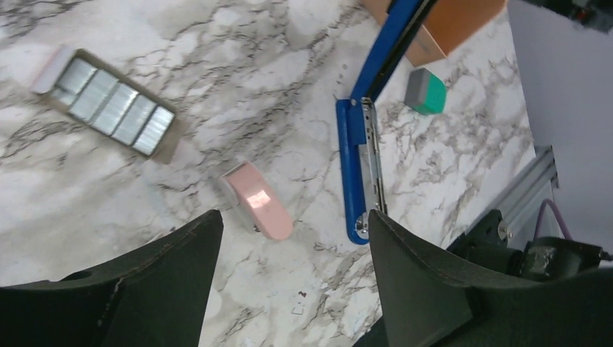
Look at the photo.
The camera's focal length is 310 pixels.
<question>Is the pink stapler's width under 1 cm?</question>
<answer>No.</answer>
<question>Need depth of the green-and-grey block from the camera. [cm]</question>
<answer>From the lens, the green-and-grey block is about 36 cm away.</answer>
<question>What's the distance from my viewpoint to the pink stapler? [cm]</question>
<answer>The photo places the pink stapler at a depth of 23 cm.</answer>
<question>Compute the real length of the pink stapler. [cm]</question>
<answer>The longest side of the pink stapler is approximately 7 cm.</answer>
